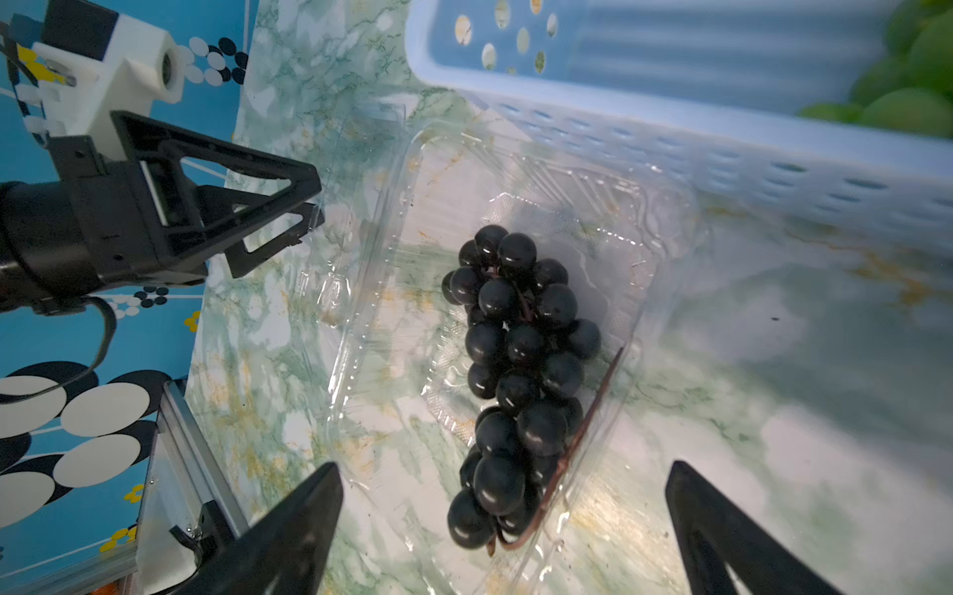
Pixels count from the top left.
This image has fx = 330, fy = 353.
Operator: Work out how far left or right the lid at x=351, y=318 is from the claw.
A. 11 cm right
B. 11 cm left
Robot: B
Operator: How far ahead along the tool axis is the lid at x=351, y=318 from the TCP?
A. 30 cm
B. 16 cm
C. 58 cm
Robot: B
